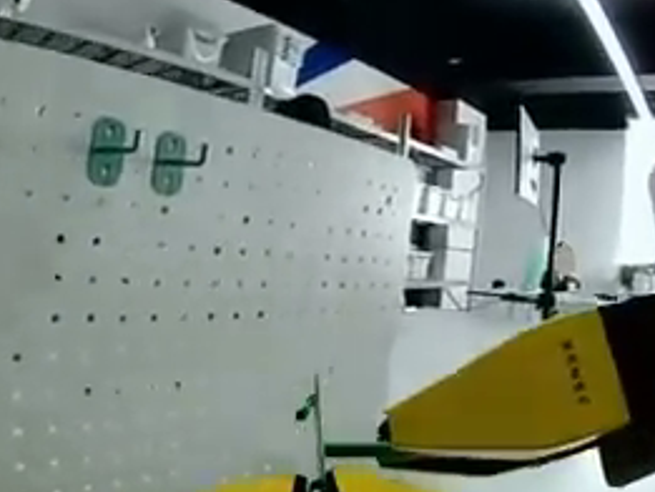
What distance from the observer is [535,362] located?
3.99 inches

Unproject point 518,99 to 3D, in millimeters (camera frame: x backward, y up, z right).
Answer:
(-5088, 1492, 1976)

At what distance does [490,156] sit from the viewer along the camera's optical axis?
5.571 meters

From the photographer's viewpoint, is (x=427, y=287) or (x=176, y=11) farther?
(x=427, y=287)

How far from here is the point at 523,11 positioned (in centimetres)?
349.3

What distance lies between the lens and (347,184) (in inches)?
20.26

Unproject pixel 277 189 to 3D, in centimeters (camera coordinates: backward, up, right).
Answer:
(-44.4, 4.7, -4.2)

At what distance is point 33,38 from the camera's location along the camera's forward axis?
2.101 m

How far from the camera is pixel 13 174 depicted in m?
0.277

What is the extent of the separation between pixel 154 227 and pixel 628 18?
4.092m

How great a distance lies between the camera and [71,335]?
31.6cm

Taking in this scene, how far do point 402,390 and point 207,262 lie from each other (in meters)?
0.669

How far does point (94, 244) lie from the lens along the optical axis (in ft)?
1.064

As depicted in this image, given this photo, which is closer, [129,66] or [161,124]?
[161,124]

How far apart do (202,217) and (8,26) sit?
2.213 metres

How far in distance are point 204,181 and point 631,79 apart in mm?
4539

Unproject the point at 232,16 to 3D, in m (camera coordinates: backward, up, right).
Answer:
(-3.363, 1.570, -0.646)

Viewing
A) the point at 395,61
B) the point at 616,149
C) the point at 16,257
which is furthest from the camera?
the point at 616,149

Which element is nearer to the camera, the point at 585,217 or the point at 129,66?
the point at 129,66

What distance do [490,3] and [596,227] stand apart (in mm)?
2730

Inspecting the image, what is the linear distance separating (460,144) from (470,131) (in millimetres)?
221

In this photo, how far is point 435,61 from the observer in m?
4.473

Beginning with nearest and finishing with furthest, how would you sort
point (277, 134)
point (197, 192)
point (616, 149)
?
point (197, 192)
point (277, 134)
point (616, 149)
